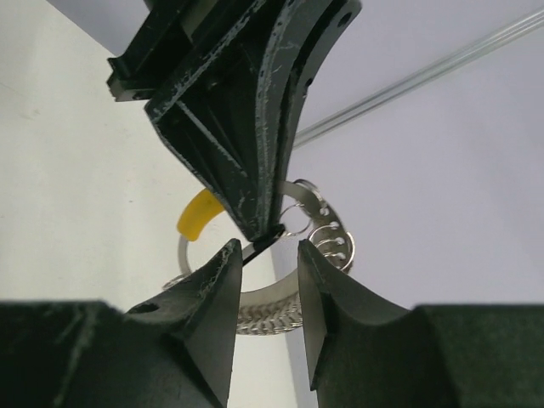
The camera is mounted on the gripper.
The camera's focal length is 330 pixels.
[request] How far from the camera would you say pixel (269, 20) is? Give it in m. Just the number.
[reply] 0.124
[request] how far behind pixel (236, 59), depth-wise, is pixel (195, 262)? Give it in m. Just the number.
[reply] 0.437
[request] Check if pixel (362, 138) is closer to camera than pixel (274, 43).
[reply] No.
